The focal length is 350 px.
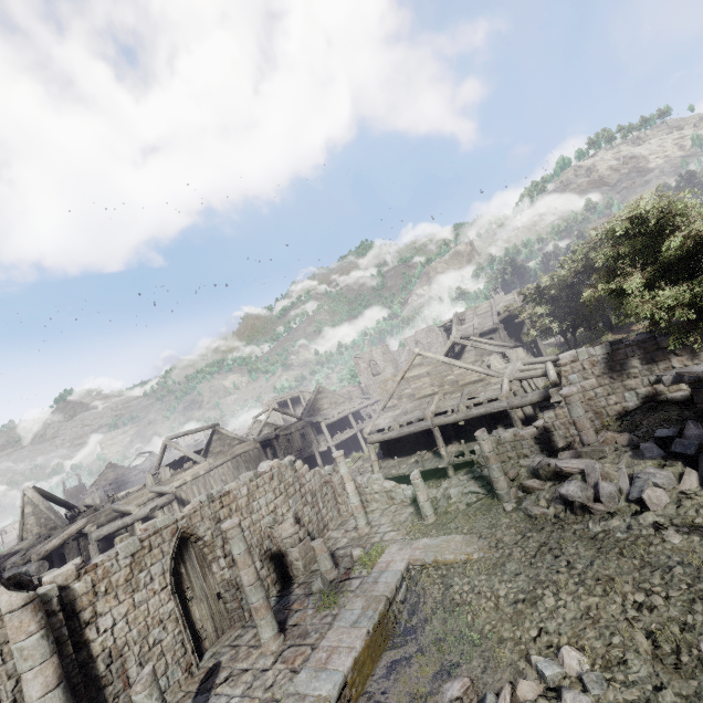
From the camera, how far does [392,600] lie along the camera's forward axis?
36.6ft

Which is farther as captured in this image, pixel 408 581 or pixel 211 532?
pixel 211 532

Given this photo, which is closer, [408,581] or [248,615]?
[408,581]

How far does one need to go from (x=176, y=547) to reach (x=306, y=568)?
5.80 meters

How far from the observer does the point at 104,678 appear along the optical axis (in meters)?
9.30

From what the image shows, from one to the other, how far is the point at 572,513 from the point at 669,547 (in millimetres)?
2803

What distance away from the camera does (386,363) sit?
180 ft

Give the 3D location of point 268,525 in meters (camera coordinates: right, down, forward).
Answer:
(-3.65, 7.65, 15.38)

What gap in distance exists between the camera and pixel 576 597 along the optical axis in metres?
8.40

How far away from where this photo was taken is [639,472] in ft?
33.7

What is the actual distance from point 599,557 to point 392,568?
6355 millimetres

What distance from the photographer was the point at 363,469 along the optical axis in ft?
80.6

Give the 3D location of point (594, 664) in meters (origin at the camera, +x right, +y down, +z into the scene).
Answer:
(4.77, 6.18, 6.93)

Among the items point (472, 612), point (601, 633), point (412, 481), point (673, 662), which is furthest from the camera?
point (412, 481)

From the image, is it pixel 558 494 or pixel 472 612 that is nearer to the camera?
pixel 472 612

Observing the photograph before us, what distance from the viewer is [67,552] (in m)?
19.3

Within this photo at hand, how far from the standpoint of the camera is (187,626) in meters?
11.6

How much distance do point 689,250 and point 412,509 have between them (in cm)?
1572

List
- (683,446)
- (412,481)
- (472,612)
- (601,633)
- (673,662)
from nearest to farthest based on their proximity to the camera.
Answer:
(673,662) < (601,633) < (472,612) < (683,446) < (412,481)

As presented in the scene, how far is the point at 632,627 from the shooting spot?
282 inches

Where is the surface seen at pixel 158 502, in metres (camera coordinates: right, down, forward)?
(-11.77, 9.26, 21.46)

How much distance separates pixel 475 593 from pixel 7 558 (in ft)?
85.6

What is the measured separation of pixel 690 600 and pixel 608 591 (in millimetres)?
1480
